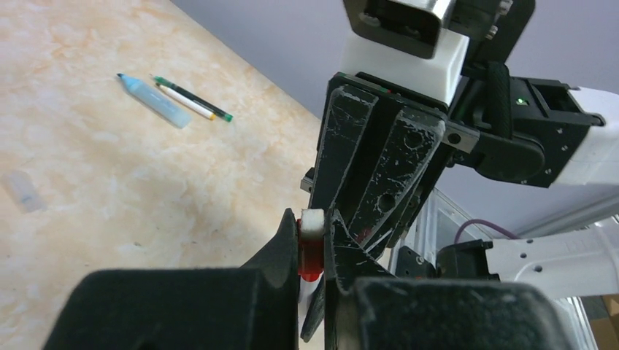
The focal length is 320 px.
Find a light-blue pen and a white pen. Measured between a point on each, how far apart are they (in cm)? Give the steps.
Light-blue pen: at (144, 92), depth ≈ 40.1 cm
White pen: at (171, 92), depth ≈ 43.3 cm
Difference across the image ≈ 2.1 cm
Depth difference = 43.3 - 40.1 = 3.2 cm
Straight-line distance = sqrt(difference across the image^2 + depth difference^2) = sqrt(2.1^2 + 3.2^2) = 3.8 cm
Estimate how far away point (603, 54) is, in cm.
46.1
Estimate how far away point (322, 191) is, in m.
0.163
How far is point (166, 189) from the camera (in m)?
0.363
